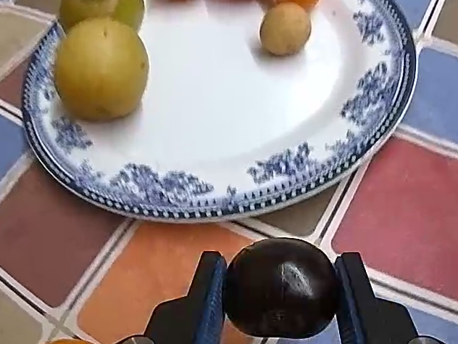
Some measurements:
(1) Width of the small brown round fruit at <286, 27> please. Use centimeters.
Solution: 2.7 cm
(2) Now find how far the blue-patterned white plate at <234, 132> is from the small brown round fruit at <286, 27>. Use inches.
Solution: 2.5 in
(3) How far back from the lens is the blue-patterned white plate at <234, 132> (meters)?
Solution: 0.210 m
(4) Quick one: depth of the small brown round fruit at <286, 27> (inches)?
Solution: 8.9 in
